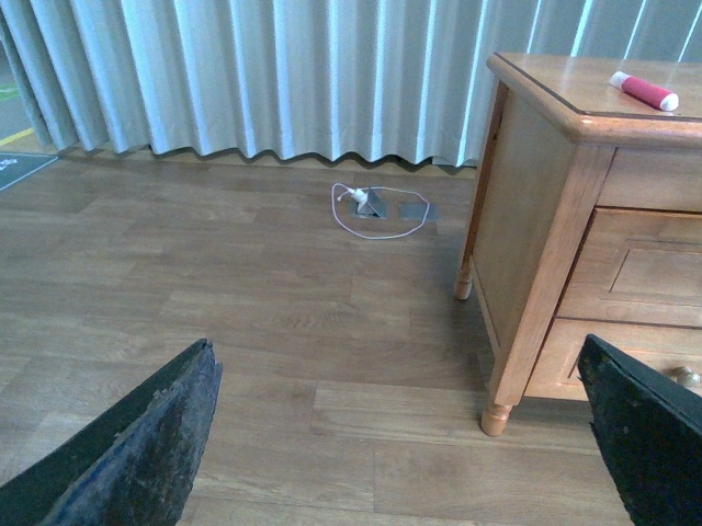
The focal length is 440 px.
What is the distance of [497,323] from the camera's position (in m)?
0.692

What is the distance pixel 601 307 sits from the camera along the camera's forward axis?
1.757ft

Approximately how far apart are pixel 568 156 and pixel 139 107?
1.527 metres

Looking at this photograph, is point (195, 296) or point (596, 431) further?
point (195, 296)

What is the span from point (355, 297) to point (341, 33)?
0.912 meters

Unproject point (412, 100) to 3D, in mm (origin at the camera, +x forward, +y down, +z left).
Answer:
(1533, -595, -218)

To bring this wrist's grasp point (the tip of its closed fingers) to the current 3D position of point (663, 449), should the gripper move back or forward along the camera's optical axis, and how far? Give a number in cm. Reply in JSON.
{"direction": "back", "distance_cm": 2.7}

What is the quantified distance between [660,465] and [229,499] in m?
0.655

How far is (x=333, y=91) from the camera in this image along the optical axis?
1.483 m

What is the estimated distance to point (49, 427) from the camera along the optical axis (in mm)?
707

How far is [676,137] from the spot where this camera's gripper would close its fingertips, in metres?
0.441

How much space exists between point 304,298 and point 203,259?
0.315m

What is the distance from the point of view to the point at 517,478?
0.654 metres

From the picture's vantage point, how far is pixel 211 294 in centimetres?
101.7

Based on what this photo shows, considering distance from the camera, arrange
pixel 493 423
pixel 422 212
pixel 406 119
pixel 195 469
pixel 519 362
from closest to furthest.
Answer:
pixel 195 469, pixel 519 362, pixel 493 423, pixel 422 212, pixel 406 119

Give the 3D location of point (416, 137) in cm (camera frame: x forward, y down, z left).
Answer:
(160.1, -48.3, -23.9)

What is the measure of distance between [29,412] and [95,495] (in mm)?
867

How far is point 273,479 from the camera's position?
0.645m

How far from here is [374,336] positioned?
91.5 cm

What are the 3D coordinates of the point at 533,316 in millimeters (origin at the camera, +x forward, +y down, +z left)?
(548, 59, -230)

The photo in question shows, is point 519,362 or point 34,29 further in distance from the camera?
point 34,29

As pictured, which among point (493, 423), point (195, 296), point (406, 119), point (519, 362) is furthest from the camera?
point (406, 119)

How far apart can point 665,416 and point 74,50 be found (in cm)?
185.4

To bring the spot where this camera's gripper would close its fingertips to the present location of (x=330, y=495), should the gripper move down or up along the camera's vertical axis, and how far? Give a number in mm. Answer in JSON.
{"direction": "down", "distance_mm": 307}

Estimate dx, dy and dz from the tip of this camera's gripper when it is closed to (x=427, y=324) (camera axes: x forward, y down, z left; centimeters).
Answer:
(85.2, 10.2, -15.6)

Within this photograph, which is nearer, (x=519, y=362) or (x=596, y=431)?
(x=596, y=431)

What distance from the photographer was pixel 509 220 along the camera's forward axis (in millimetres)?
652
